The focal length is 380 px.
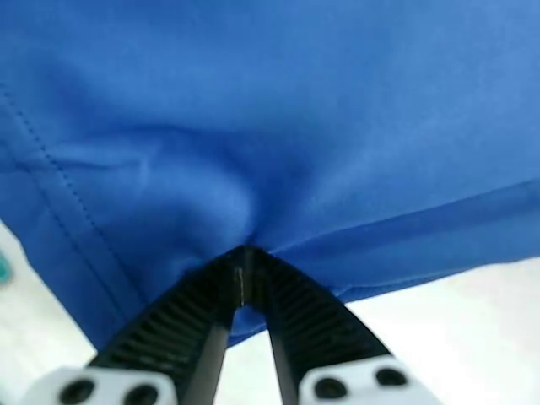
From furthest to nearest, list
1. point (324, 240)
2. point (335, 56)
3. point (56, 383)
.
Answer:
point (324, 240) → point (335, 56) → point (56, 383)

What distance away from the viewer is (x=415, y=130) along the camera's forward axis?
11.3 centimetres

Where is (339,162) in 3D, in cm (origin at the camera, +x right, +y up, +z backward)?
(2.1, 1.2, -11.4)

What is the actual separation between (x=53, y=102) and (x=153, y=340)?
0.219 feet

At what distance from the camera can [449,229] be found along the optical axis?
0.405 ft

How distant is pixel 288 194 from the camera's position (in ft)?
0.382

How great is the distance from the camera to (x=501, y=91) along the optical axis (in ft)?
0.362

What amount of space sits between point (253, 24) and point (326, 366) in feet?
0.274

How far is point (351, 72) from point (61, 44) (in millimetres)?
76

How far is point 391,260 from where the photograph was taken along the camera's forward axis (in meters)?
0.124

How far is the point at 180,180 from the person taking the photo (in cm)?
11.0

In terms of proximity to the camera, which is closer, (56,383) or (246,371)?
(56,383)

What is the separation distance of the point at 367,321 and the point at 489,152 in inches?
2.60

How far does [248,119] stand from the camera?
10.7 centimetres

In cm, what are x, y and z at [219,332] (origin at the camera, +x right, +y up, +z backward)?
(-1.3, -3.4, -9.9)

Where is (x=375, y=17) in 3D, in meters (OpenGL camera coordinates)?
(0.028, 0.049, -0.101)

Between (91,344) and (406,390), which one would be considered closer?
(406,390)

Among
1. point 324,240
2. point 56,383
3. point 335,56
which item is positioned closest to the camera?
point 56,383

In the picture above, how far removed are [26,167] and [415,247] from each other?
119 mm

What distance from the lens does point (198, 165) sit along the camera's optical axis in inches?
4.32

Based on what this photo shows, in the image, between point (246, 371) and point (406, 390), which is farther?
point (246, 371)

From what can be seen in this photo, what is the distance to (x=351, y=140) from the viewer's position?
0.366ft

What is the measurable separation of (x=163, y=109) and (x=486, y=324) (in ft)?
0.409
